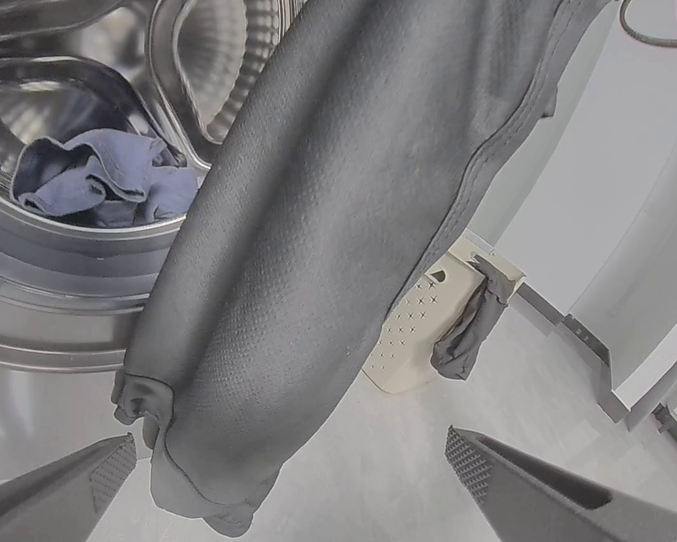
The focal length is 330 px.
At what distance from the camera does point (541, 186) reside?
2.026 m

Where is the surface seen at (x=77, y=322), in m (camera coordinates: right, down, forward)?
(-0.182, 0.037, 0.184)

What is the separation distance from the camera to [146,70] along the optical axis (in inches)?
13.05

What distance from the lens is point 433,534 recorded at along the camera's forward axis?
1.551ft

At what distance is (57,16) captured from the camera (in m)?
0.221

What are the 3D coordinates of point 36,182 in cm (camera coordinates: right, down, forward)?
(-25.4, -7.8, 20.2)

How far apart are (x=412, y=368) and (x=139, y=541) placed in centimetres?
57.0

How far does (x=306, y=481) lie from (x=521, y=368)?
1.090 meters

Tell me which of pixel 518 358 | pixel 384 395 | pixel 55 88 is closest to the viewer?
pixel 55 88

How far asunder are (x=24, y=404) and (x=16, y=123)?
0.355 m

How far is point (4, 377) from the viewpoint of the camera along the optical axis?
6.32 inches

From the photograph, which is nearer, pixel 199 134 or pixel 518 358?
pixel 199 134

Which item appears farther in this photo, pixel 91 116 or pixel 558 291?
pixel 558 291

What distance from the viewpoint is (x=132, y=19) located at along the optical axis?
278mm

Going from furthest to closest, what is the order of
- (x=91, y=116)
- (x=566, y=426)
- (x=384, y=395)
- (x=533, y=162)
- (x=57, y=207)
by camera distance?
1. (x=533, y=162)
2. (x=566, y=426)
3. (x=384, y=395)
4. (x=91, y=116)
5. (x=57, y=207)

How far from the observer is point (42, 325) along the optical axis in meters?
0.166

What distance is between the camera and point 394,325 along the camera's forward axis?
2.260 feet

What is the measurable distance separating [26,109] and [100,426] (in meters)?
0.401

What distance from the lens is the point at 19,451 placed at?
0.680 ft

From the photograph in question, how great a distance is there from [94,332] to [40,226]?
0.095m

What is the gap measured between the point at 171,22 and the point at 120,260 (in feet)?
1.042

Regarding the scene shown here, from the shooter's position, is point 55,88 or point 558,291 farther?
point 558,291

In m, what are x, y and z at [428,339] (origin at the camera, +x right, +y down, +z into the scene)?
(0.176, 0.132, 0.632)
